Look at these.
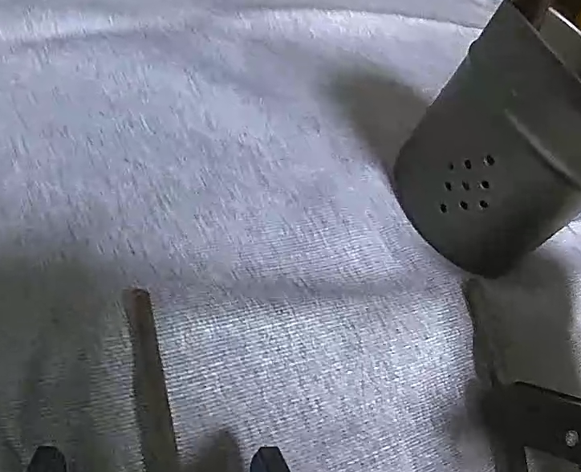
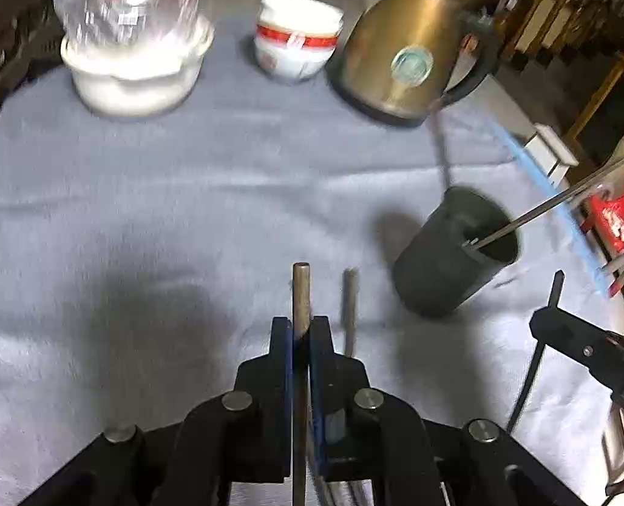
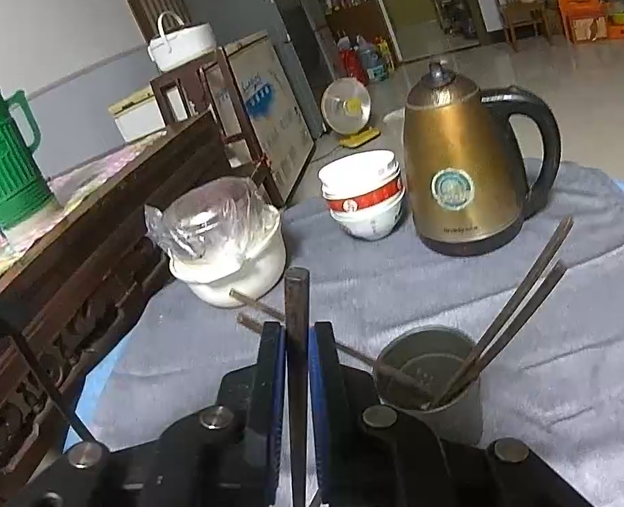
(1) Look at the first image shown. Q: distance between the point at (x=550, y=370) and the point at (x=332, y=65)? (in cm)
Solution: 18.5 cm
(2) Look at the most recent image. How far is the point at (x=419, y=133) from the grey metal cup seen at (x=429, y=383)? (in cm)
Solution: 29.6 cm
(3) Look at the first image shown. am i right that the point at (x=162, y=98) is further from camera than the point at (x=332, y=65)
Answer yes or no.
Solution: no
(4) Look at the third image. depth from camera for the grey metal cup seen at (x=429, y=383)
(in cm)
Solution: 32.4 cm
